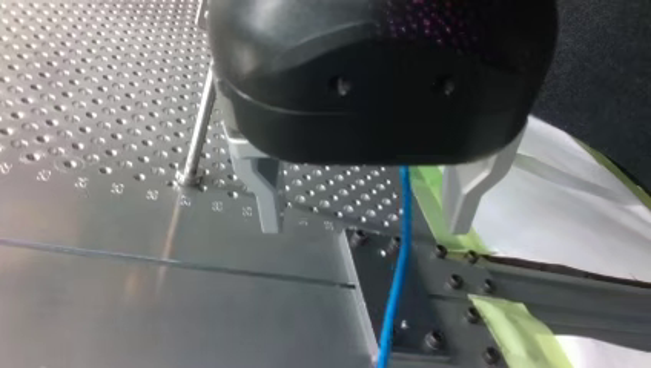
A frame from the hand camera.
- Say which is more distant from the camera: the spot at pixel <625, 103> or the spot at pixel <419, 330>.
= spot at pixel <625, 103>
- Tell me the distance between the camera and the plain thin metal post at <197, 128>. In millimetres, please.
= 295
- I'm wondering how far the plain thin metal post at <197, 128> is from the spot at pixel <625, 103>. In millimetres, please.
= 720
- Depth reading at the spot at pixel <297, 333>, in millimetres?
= 251
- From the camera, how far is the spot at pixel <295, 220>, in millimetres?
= 326
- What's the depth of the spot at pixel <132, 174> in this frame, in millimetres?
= 300
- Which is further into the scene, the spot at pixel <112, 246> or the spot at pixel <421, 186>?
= spot at pixel <421, 186>
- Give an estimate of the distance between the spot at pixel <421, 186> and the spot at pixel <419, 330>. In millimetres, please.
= 181
